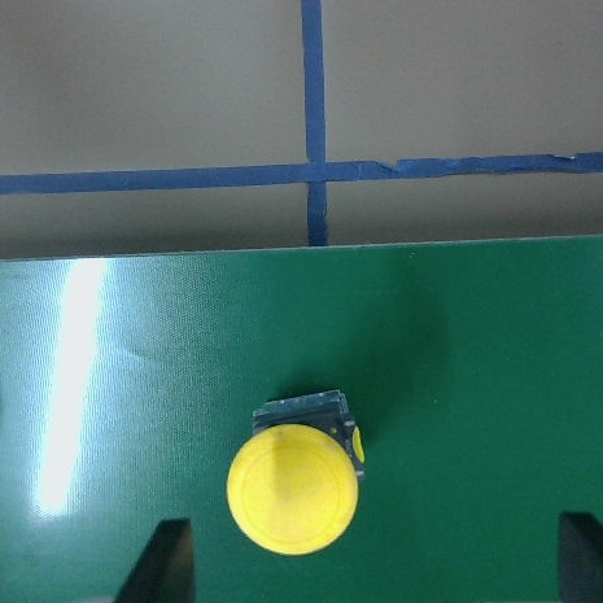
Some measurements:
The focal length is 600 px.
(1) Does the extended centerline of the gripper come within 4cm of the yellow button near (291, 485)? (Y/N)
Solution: Y.
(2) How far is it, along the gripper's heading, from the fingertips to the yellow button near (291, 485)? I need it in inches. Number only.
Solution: 1.4
